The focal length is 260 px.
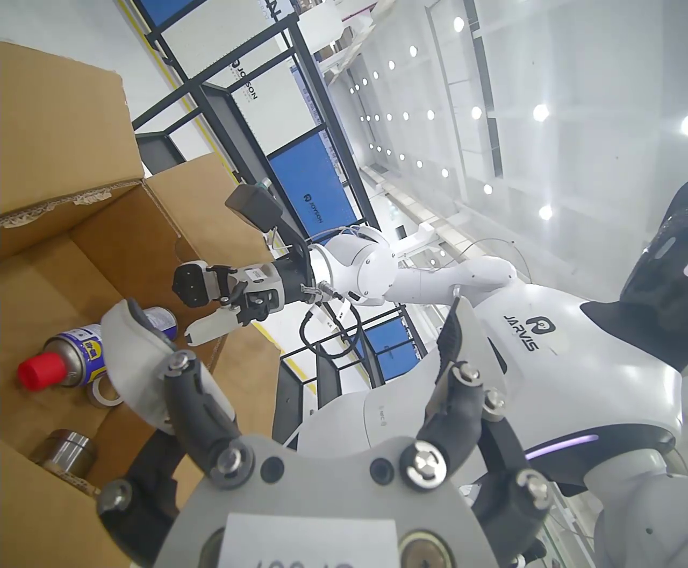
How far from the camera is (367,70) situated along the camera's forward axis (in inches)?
254.17

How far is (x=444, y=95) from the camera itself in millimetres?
5146

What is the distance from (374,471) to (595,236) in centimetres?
589.0

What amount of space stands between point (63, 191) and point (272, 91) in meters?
2.764

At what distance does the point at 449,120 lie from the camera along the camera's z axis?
211.80 inches

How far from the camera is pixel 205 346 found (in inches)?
14.84

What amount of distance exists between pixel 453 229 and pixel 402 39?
4283 mm

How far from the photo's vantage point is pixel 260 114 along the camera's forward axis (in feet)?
8.002

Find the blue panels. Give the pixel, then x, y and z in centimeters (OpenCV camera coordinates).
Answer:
(303, 183), at (-27.6, -113.6, 277.3)

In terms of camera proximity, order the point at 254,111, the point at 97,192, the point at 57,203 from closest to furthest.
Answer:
the point at 57,203 < the point at 97,192 < the point at 254,111

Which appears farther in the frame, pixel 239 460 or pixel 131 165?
pixel 131 165

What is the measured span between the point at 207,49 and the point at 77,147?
115.68 inches

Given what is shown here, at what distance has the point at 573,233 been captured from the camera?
4.255m

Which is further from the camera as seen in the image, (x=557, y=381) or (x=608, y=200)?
(x=608, y=200)

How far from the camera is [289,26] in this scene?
2.148 ft

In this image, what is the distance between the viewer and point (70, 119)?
0.205m

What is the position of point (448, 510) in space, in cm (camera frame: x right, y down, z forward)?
(2.4, 4.5, 4.9)

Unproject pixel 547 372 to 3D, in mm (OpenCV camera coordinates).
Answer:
(276, 106, 312)
